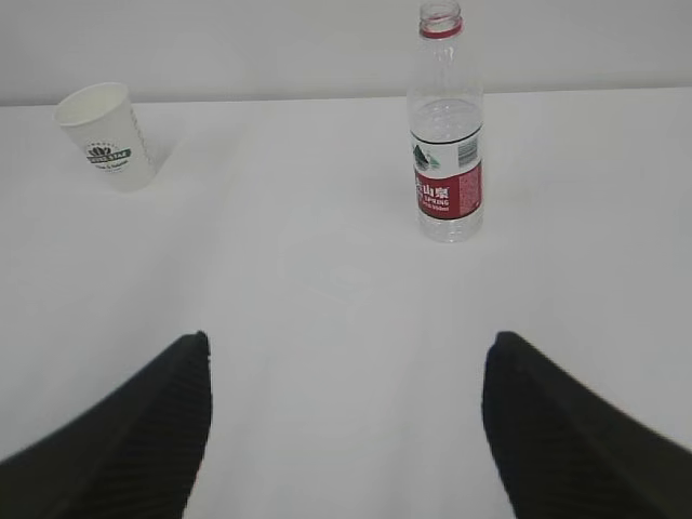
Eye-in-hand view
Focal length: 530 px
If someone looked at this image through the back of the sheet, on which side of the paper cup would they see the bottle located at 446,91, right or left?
left
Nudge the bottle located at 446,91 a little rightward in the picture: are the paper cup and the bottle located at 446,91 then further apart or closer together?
further apart
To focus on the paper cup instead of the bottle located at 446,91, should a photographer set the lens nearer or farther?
farther
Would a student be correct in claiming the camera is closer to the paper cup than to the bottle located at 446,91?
no
